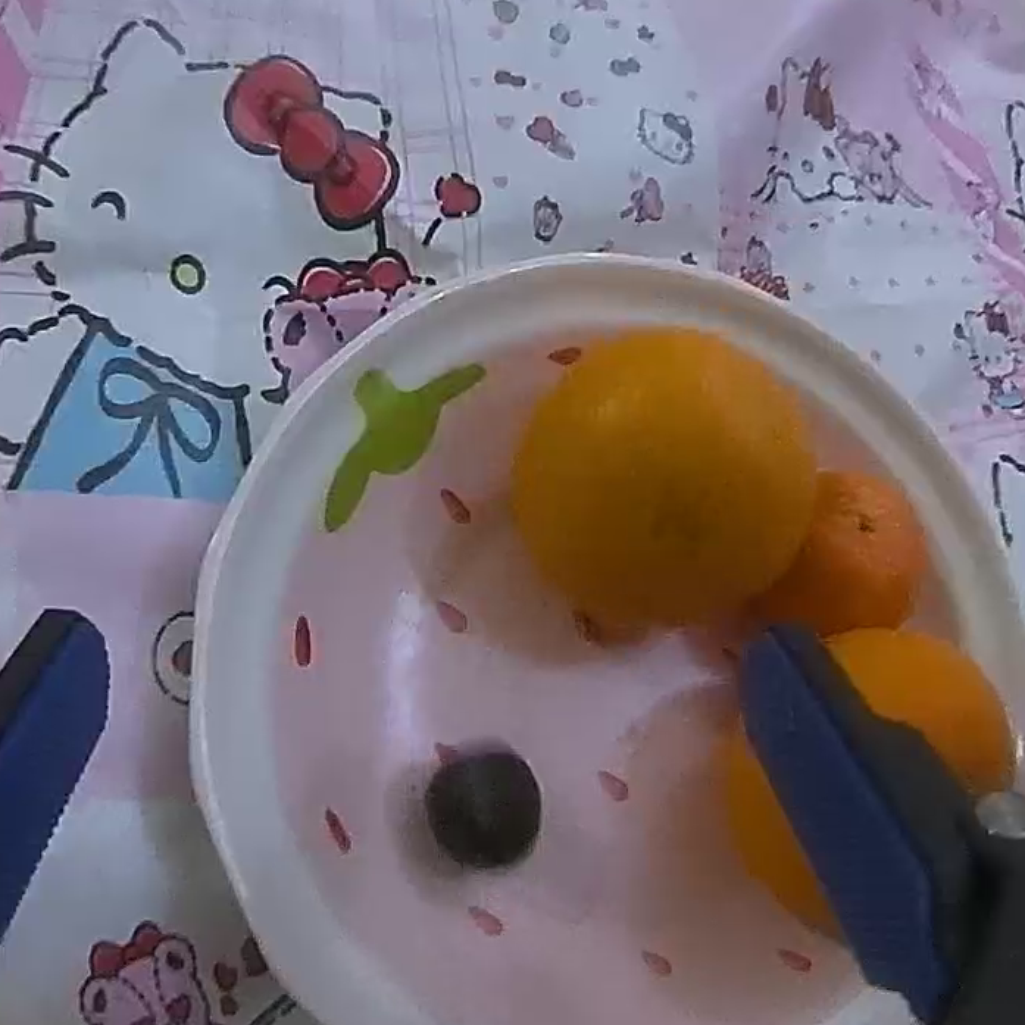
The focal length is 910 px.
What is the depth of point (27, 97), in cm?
21.1
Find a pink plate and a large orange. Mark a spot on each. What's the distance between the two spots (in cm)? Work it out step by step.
Pink plate: pixel (616, 990), depth ≈ 15.6 cm
Large orange: pixel (665, 472), depth ≈ 16.4 cm
Gap in the image plane ≈ 11.1 cm
Depth gap = 16.4 - 15.6 = 0.8 cm
Total distance = √(gap in the image plane² + depth gap²) = √(11.1² + 0.8²) = 11.1 cm
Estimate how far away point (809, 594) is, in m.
0.180
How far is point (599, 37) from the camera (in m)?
0.256
